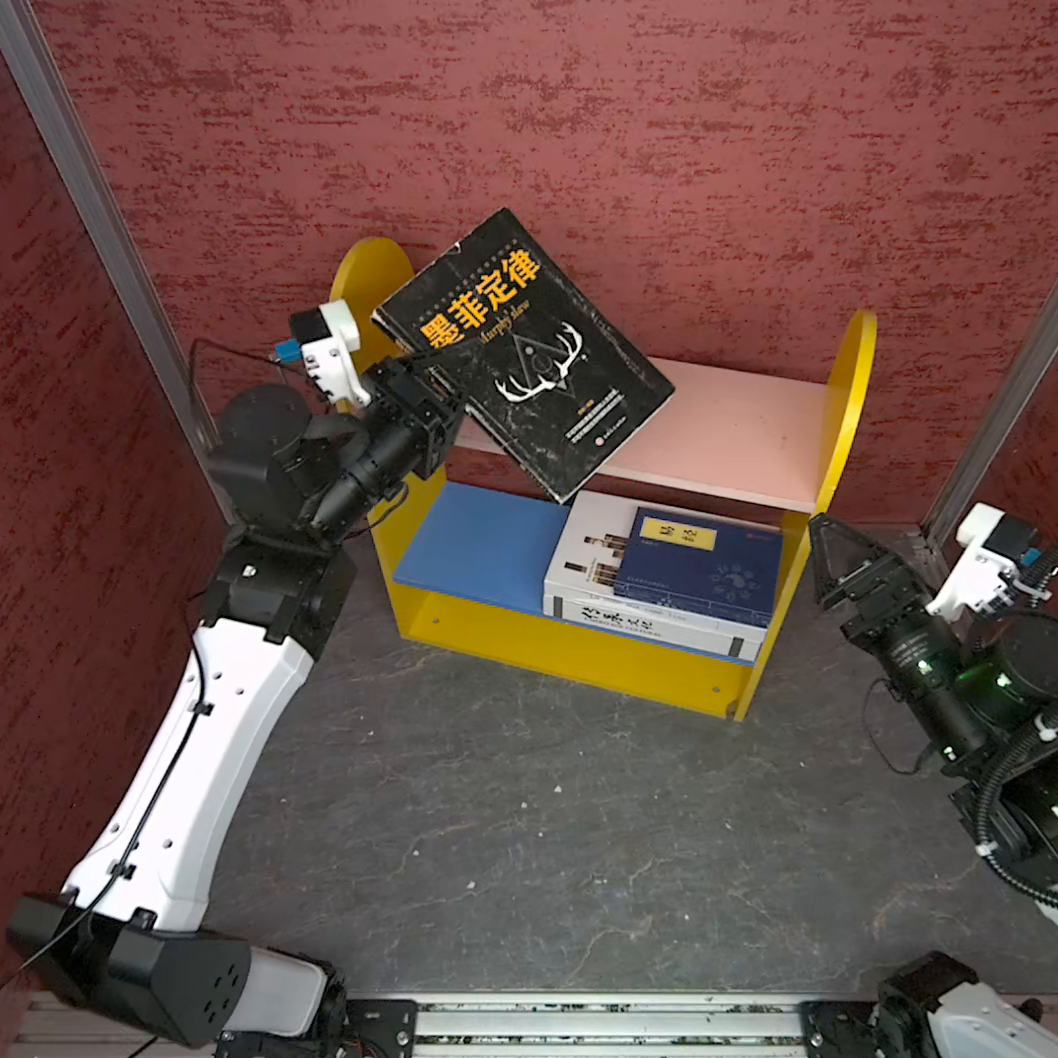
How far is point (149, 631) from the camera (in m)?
1.00
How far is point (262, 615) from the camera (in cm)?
47.2
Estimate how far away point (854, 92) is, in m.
0.78
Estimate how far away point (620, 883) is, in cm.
86.4
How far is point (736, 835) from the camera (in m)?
0.91
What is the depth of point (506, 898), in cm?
85.1
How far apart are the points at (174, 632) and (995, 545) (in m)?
1.04
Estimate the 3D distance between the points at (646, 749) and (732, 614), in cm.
24.2
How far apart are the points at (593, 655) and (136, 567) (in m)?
0.62
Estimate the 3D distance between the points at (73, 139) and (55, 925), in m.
0.84
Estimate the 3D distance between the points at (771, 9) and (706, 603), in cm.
61.1
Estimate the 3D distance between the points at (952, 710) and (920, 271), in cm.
69.0
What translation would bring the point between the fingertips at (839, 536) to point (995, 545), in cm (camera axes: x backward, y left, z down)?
8.9, -8.0, 1.4
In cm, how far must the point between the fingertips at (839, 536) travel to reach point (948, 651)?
13.7
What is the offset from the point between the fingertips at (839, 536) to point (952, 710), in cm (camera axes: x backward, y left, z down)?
10.9, -3.8, 13.2
